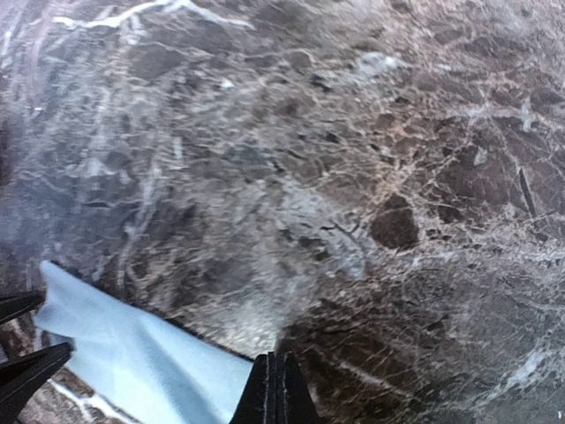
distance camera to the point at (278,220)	102 mm
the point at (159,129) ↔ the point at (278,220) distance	63 mm
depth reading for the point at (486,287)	81 mm
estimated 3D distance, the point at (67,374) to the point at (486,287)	221 mm
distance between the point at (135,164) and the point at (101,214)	31 mm
